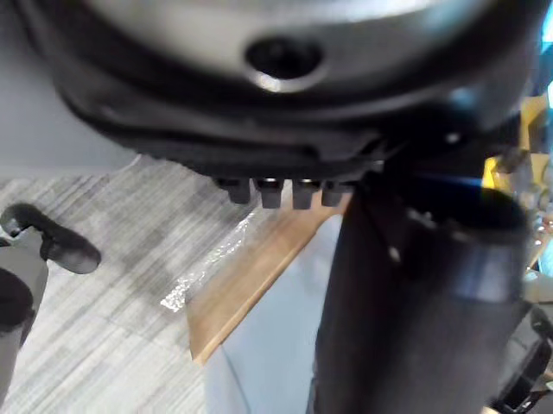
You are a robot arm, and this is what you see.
The surface at (194, 303) is at a depth of 71.6 cm.
The extra depth of the surface at (201, 305) over the surface at (223, 388) is 19.4 cm.
Between the surface at (98, 223) and the surface at (242, 99), the one that comes first in depth is the surface at (242, 99).
Of the surface at (117, 273) and the surface at (39, 86), the more remote from the camera is the surface at (117, 273).
